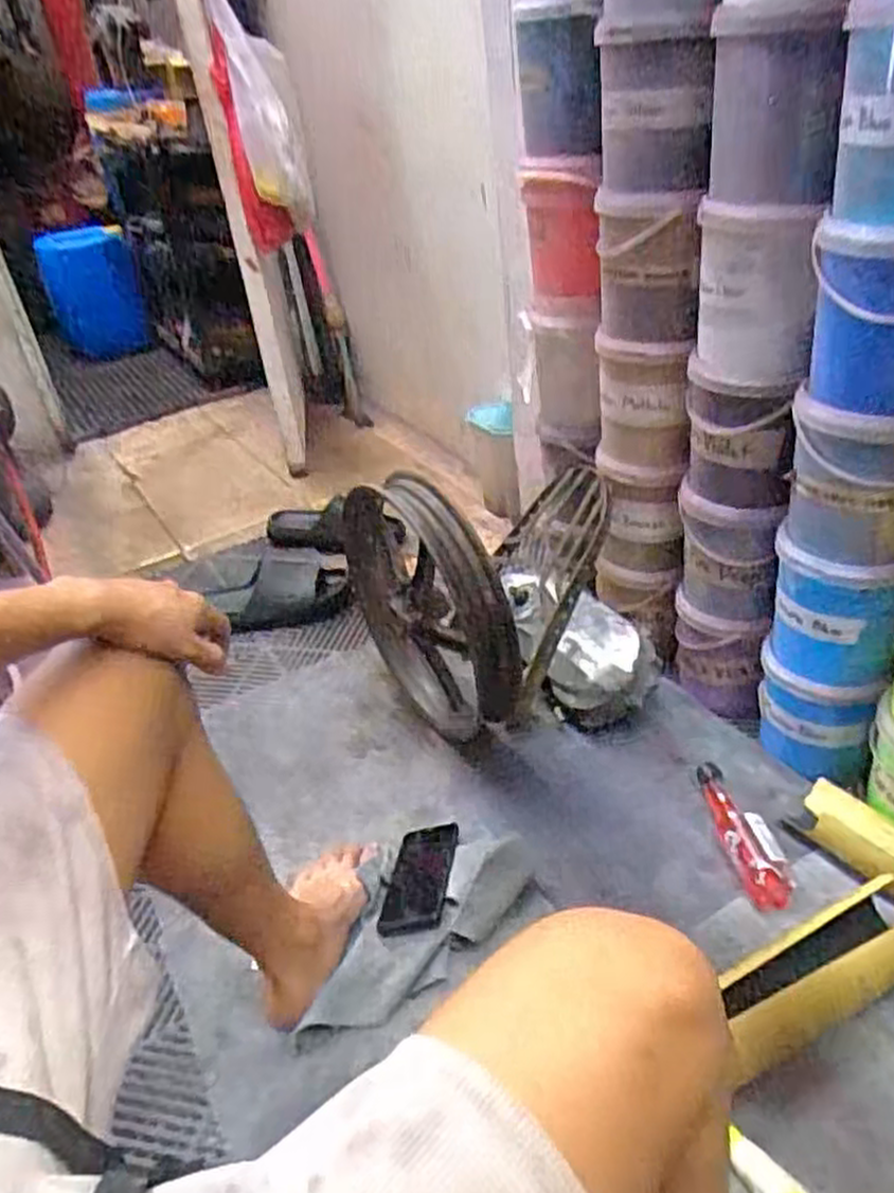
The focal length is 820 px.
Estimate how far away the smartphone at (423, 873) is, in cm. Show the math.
Opposite edges: (432, 827), (406, 935)
Actual span parallel to the image plane ≈ 13.2 cm
Span in the image = √((432 - 406)² + (935 - 827)²) = 111 px
Distance = focal length × actual span / span in the image = 820 × 13.2 / 111 = 97.5 cm
